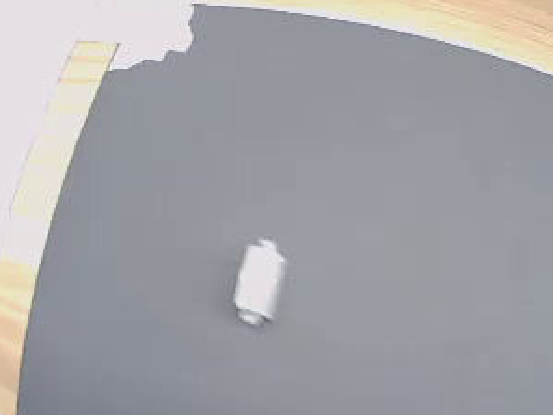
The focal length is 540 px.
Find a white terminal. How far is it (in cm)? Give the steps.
Position in the image: (261, 274)
Endpoints: (248, 323), (269, 242)
Size in the image = sqrt((269 - 248)**2 + (323 - 242)**2) = 84 px
Actual size ~ 3.2 cm
Distance = focal length * actual size / size in the image = 540 * 3.2 / 84 = 20.6 cm
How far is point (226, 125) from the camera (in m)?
0.234
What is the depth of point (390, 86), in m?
0.232
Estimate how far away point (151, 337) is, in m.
0.214
